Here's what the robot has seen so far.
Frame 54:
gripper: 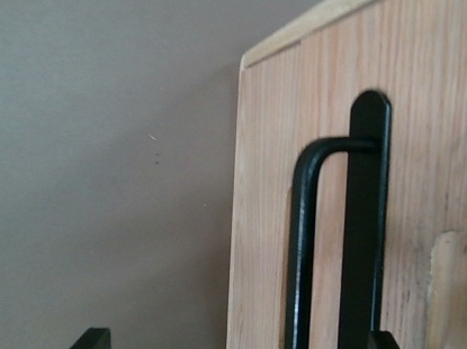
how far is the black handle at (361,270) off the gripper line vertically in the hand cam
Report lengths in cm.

1.2 centimetres up

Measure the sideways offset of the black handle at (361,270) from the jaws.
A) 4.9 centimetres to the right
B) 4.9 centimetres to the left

A

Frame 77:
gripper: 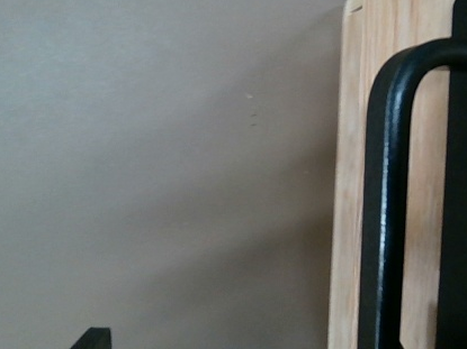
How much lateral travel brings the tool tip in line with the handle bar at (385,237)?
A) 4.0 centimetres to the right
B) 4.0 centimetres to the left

A

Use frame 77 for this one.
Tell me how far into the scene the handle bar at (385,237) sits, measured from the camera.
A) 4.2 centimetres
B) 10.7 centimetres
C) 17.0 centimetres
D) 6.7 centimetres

B

